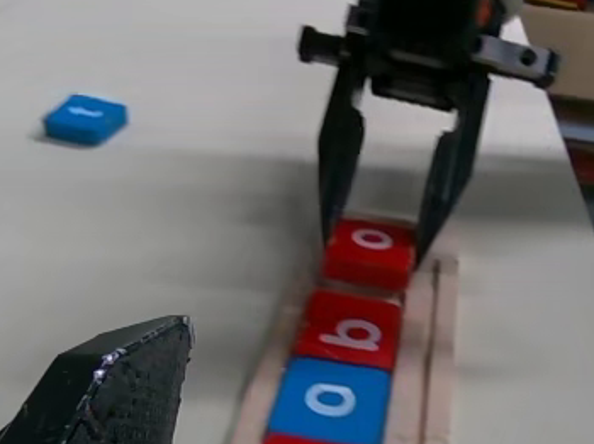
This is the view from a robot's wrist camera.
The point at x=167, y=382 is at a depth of 9.0 cm.
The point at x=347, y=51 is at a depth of 25.9 cm.
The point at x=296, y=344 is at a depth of 21.0 cm.
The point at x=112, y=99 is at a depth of 38.9 cm.
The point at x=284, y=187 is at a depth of 31.1 cm.
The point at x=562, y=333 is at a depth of 23.3 cm.
